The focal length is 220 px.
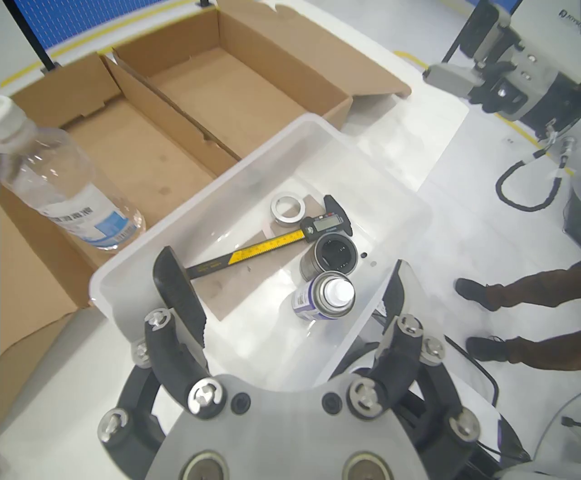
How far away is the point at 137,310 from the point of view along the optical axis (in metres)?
0.09

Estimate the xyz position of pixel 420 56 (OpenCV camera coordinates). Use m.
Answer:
(1.256, -1.796, 1.885)

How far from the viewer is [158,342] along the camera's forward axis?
76 mm

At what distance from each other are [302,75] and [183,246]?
34.6 centimetres

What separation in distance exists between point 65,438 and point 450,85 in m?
0.54

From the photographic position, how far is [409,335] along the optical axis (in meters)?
0.08

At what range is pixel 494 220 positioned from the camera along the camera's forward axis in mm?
1314

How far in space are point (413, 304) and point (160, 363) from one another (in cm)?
10.1

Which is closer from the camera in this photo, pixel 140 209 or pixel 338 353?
pixel 338 353

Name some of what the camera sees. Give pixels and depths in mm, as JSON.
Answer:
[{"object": "bottle", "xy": [68, 181], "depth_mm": 160}]

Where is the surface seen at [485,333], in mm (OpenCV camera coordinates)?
(1016, 426, 1037)

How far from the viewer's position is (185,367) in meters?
0.07

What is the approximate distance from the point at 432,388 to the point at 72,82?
515 mm

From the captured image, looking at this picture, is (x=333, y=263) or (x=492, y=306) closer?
(x=333, y=263)

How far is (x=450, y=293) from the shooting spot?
1.09m

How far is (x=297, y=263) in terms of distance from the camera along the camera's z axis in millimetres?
299

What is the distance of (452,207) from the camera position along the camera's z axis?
1.30 meters

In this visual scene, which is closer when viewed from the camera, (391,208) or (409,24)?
(391,208)
